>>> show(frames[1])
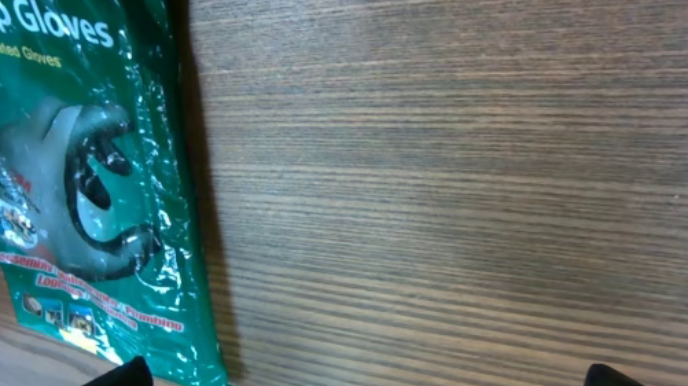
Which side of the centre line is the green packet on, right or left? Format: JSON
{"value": "left"}
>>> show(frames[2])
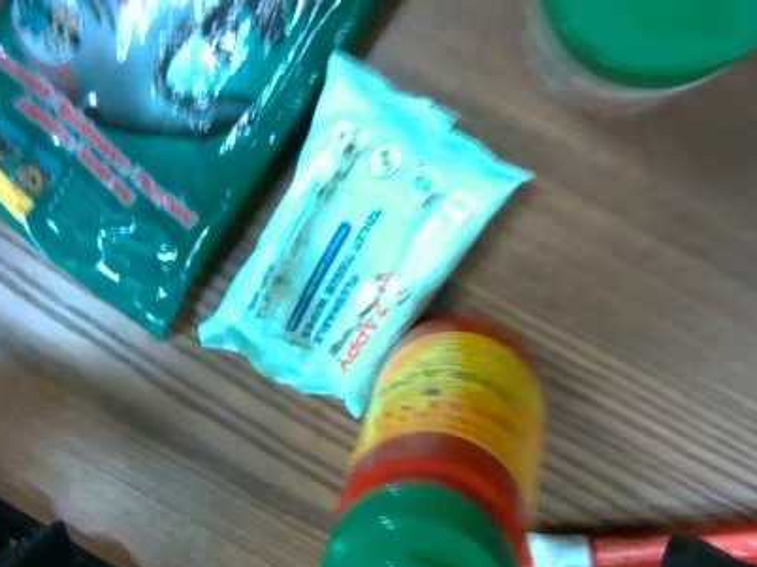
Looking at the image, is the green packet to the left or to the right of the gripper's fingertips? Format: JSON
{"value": "left"}
